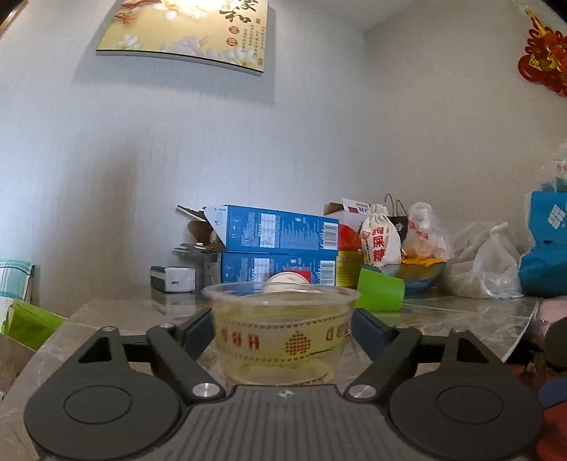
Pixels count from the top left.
### Answer this for the image: the point at (184, 134) closer to the camera than the point at (283, 58)? Answer in JSON.
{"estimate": true}

### Now determine: the point at (389, 257) or the point at (244, 164), which is farther from the camera? Answer in JSON.
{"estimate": "point at (244, 164)"}

### In this image, which is closer: the point at (300, 171) or the point at (191, 159)? Answer in JSON.
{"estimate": "point at (191, 159)"}

### Give the depth of the point at (84, 113) relative to the camera. [centimetres] Answer in JSON.
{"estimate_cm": 59.0}

### How far are the point at (191, 159) and the point at (184, 134) from each other in centimetres? Answer in JSON.
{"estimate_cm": 9.1}

### The point at (389, 257) is how far from the point at (300, 171) in centimetres? Answer in JSON.
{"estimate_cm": 52.5}

